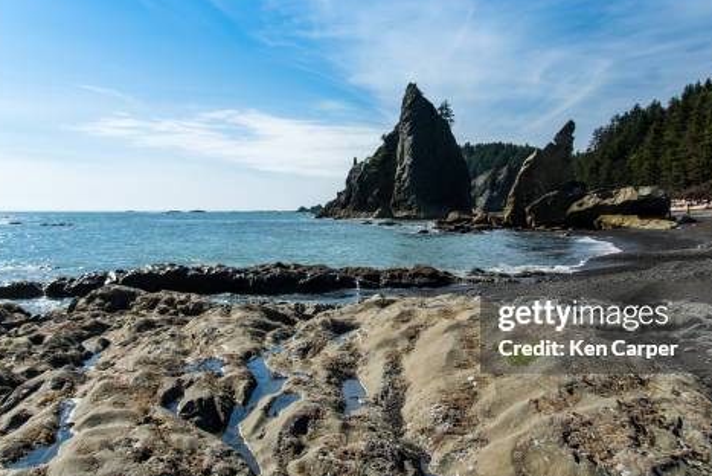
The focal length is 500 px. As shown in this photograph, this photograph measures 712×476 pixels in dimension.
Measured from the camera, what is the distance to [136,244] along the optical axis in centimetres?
5941

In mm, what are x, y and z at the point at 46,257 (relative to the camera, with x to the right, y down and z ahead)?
(-26745, 1615, 46106)

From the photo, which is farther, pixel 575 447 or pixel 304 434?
pixel 304 434

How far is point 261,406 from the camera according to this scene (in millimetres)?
7371

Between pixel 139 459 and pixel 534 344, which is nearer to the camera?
pixel 139 459

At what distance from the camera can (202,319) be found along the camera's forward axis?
43.4 ft

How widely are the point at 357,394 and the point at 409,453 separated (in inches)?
80.6

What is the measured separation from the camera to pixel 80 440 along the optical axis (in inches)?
249

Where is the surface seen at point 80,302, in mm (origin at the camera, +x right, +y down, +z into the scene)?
(-10024, 2354, 19337)

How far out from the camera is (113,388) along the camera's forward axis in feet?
26.8

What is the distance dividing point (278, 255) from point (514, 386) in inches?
1446

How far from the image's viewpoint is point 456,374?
7.54 metres

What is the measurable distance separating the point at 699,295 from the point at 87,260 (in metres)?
42.9

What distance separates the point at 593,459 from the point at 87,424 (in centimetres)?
633

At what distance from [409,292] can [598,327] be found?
12476 mm

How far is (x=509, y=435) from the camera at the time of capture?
585 centimetres

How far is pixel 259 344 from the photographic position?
10.7 meters

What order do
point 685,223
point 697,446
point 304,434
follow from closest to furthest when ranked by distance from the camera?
point 697,446 < point 304,434 < point 685,223

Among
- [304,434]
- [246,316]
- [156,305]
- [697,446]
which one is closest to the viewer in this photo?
[697,446]

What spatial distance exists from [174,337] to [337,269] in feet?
56.6

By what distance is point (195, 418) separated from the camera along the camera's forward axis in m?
7.25

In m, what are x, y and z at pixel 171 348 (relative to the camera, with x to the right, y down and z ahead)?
(-3.71, 2.24, 10.61)

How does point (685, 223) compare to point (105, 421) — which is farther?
point (685, 223)
